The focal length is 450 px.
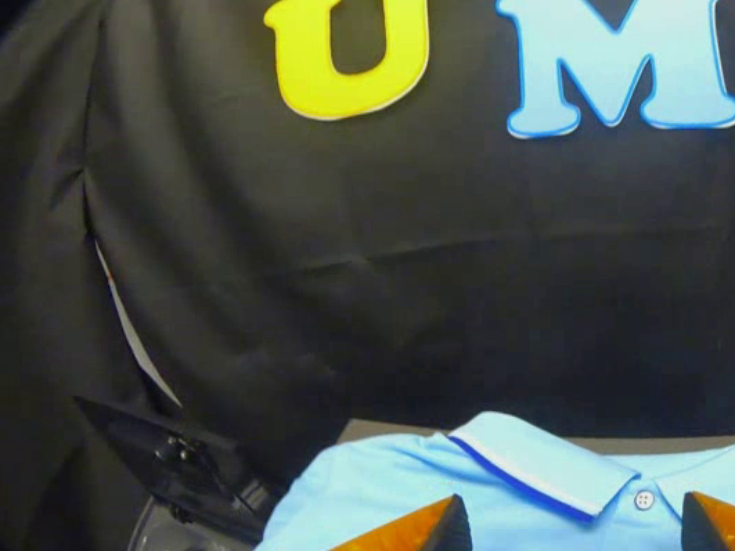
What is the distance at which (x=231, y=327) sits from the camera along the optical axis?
3.014ft

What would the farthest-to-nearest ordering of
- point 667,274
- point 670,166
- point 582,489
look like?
point 667,274
point 670,166
point 582,489

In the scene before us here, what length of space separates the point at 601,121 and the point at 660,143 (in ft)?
0.32

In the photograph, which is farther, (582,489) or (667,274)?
(667,274)

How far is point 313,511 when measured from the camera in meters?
0.21

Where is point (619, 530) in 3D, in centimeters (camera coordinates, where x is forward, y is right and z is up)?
(13.0, 8.6, -11.6)

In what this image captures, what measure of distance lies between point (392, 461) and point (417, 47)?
0.68 metres

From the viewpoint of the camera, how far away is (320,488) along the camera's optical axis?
0.22 m

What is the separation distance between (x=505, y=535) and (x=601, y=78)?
2.148ft

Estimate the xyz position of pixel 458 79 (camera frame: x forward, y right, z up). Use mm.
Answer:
(646, 109, 349)

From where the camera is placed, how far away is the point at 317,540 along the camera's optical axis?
0.605ft

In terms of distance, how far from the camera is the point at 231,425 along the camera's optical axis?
1.01 metres

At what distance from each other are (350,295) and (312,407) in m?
0.32

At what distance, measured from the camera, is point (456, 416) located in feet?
2.87

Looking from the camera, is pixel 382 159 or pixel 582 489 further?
pixel 382 159

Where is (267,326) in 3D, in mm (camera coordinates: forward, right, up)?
(905, -208, -106)

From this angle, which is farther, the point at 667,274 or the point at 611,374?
the point at 611,374

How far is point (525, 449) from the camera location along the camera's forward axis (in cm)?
18.2

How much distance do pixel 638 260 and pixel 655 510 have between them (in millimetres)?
584

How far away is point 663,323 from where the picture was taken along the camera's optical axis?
0.62 m

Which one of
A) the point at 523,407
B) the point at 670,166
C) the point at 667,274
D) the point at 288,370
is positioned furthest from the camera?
the point at 288,370

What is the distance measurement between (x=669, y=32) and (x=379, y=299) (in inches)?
27.11

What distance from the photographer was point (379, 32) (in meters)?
0.67
